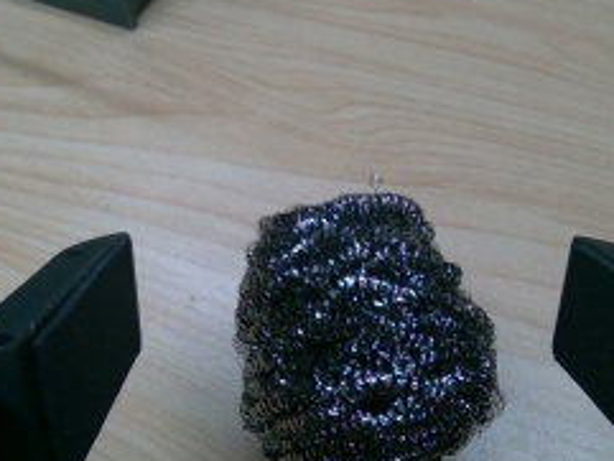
[INFO] distance camera to the steel wool scourer at (365, 347): 98 mm
[INFO] the surface at (19, 177) depth estimate: 185 mm
[INFO] the surface at (370, 64) distance from the steel wool scourer at (365, 347): 152 mm
[INFO] the surface at (528, 426) depth from viewpoint: 139 mm
[INFO] the surface at (177, 312) compared to the surface at (577, 59), nearer: the surface at (177, 312)
[INFO] depth to the surface at (370, 64): 222 mm
[INFO] direct distance the surface at (54, 166)–the surface at (19, 177): 12 mm
[INFO] the surface at (54, 166) z distance from camera: 188 mm
